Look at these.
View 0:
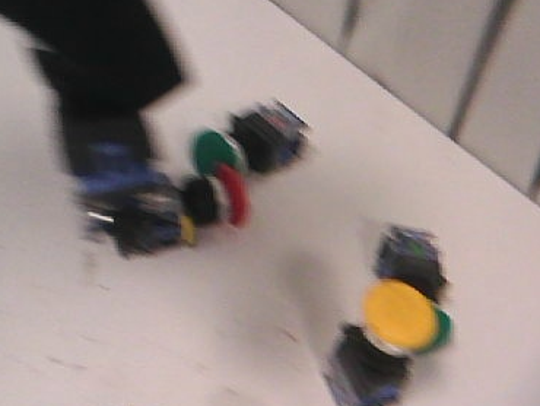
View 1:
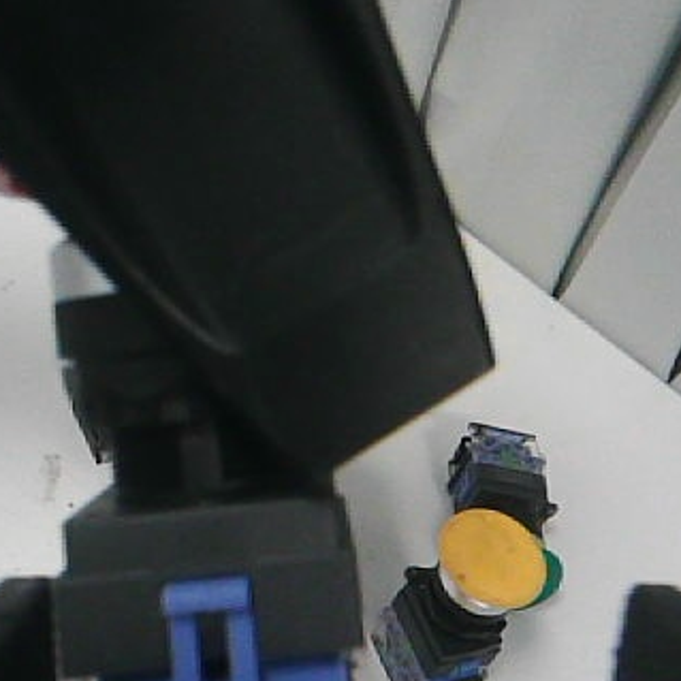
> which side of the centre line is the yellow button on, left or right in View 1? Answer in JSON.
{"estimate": "right"}
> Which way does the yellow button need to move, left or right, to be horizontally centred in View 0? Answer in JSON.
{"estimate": "left"}
